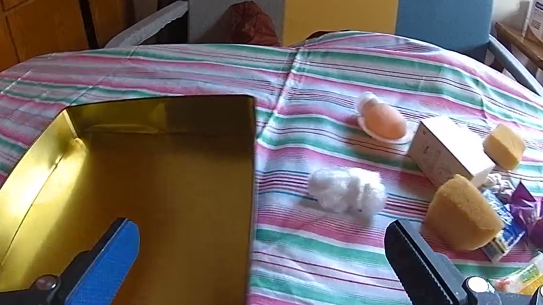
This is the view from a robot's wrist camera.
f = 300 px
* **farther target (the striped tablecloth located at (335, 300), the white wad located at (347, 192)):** the white wad
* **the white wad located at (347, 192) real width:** 1.8 inches
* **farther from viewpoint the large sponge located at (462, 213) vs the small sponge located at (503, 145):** the small sponge
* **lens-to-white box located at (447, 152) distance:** 10.9 inches
